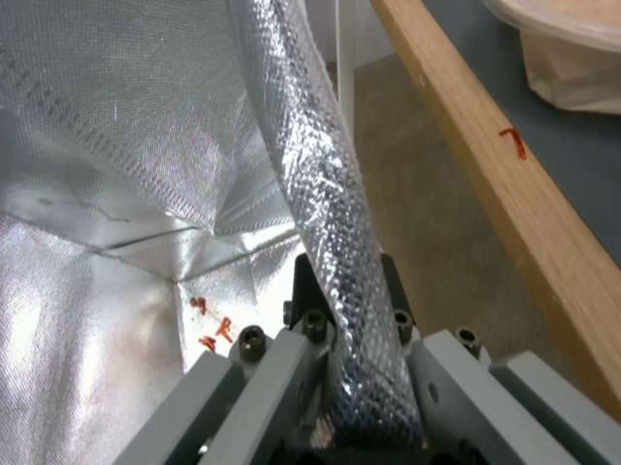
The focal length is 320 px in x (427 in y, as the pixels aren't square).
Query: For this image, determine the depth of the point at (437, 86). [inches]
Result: 10.1 in
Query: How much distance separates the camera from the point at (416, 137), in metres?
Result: 1.193 m
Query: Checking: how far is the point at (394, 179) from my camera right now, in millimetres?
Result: 1125 mm
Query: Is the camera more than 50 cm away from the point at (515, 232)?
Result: no
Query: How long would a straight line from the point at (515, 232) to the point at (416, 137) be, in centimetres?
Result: 108.0 cm
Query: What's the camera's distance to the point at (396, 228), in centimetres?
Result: 103.1 cm
